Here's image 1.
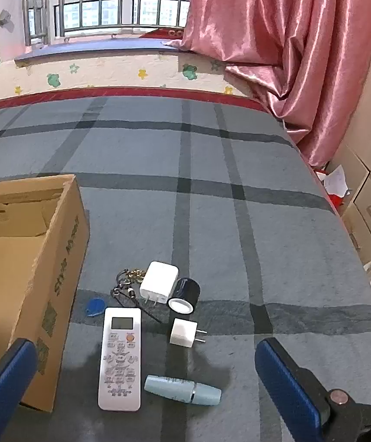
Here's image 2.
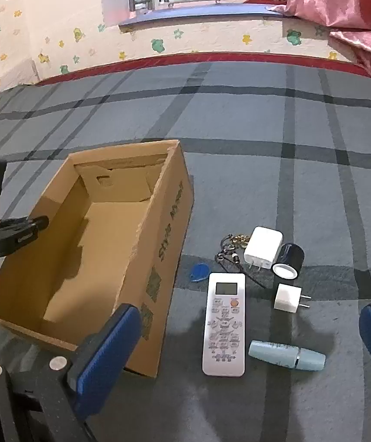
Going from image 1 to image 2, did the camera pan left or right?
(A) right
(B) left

(B)

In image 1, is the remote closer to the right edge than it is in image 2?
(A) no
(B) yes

(A)

